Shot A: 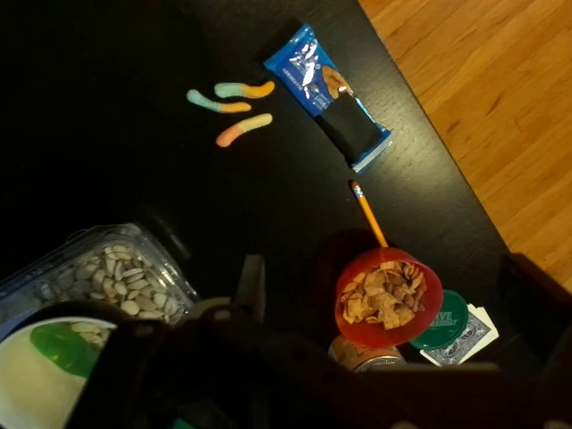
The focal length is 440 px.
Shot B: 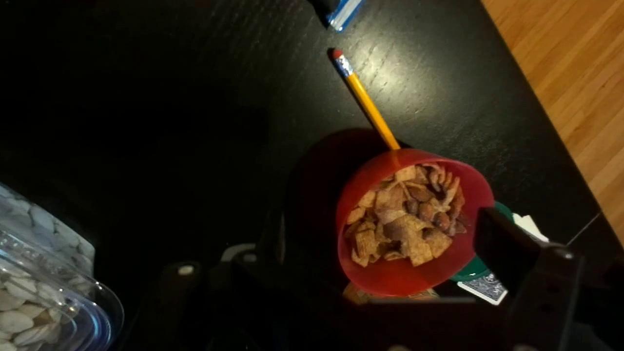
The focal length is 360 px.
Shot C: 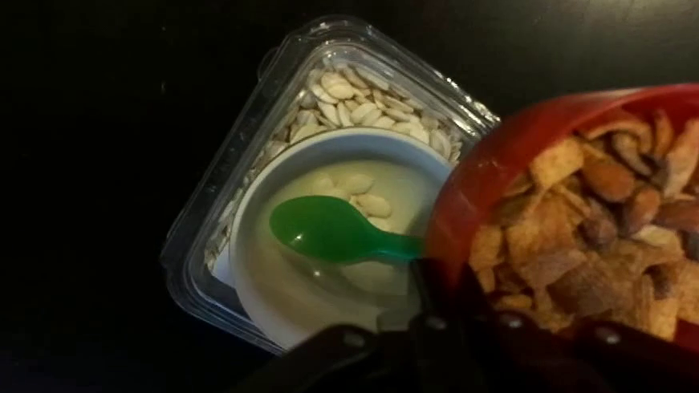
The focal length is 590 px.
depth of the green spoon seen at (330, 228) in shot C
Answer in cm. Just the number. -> 29.6
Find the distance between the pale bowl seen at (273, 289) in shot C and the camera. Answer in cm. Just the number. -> 29.2
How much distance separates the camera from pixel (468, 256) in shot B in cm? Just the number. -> 27.8
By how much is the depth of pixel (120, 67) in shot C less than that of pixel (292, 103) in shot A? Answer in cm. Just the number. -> 5.6
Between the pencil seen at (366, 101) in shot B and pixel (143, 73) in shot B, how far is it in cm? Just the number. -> 14.5
